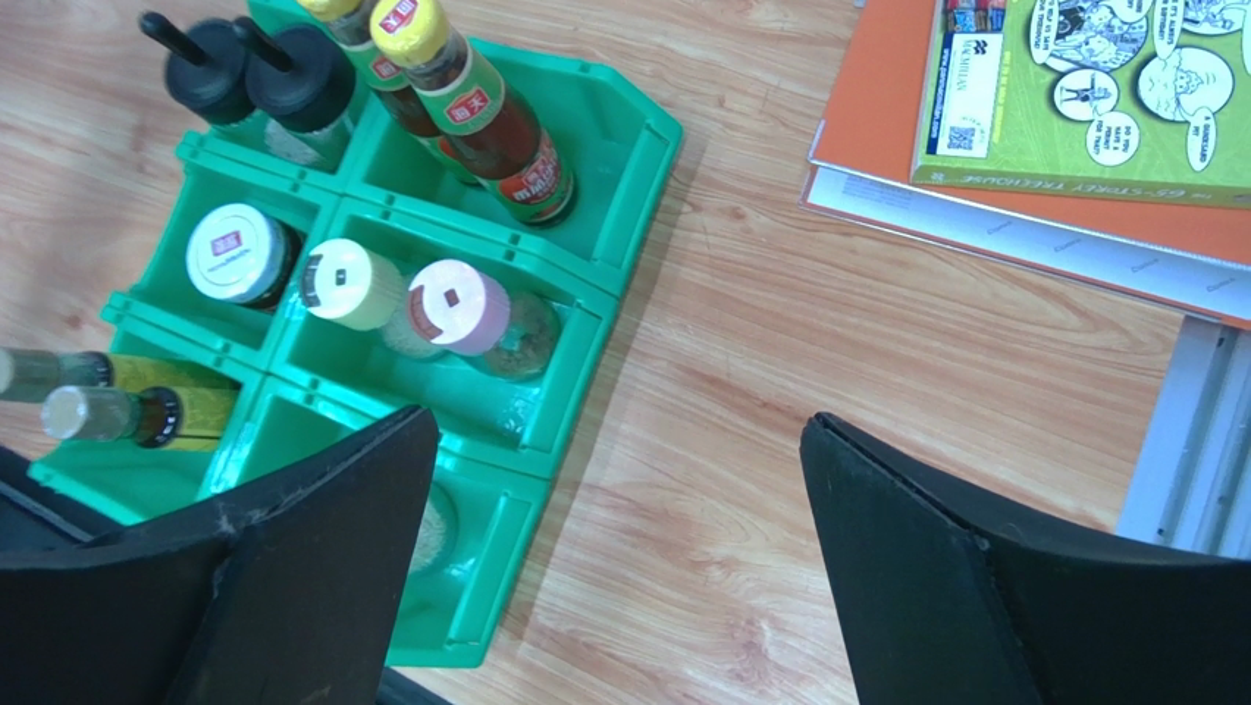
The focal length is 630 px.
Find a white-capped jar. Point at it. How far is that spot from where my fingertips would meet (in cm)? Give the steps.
Where the fingertips would meet: at (614, 422), depth ≈ 14.9 cm
White-capped jar: at (245, 246), depth ≈ 38.2 cm
Forward = object depth − fingertip depth = 38.2 − 14.9 = 23.3 cm
Right of the fingertips ≈ -22.5 cm
Down from the fingertips ≈ -7.9 cm
Distance = √(forward² + right² + down²) = √(23.3² + (-22.5)² + (-7.9)²) = 33.3 cm
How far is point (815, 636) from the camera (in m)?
0.37
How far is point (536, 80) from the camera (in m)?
0.40
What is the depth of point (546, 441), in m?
0.38
